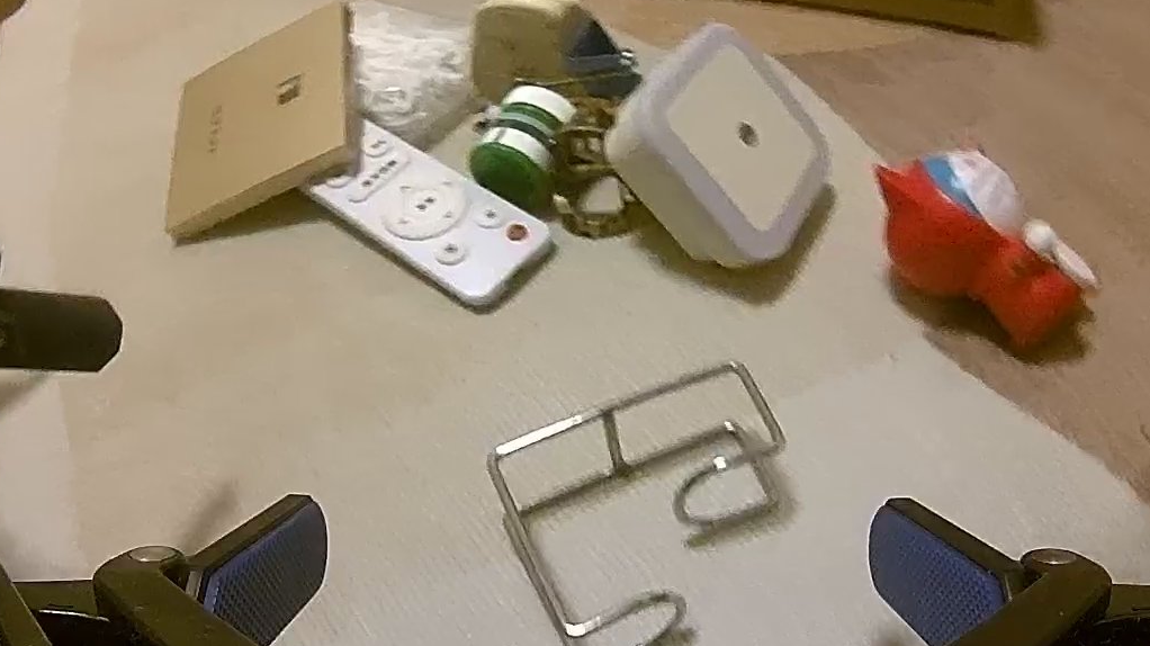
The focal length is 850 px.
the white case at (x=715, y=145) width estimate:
2.7 inches.
